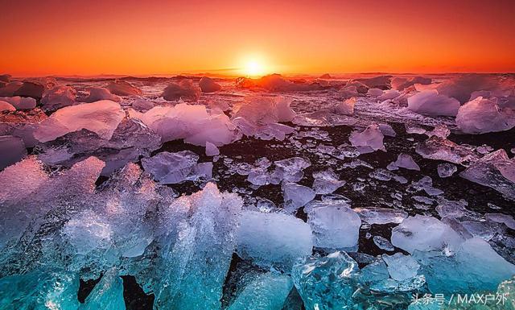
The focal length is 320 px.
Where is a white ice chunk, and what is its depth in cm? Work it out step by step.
Position in the image: (189, 124)
Edges: (134, 115), (235, 132)
Apparent span = √((235 − 134)² + (132 − 115)²) = 102 px
Real span ≈ 80.0 cm
Distance = focal length × real span / apparent span = 320 × 80.0 / 102 = 251.0 cm
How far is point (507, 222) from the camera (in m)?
1.497
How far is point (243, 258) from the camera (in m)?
1.325
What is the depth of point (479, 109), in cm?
280.8
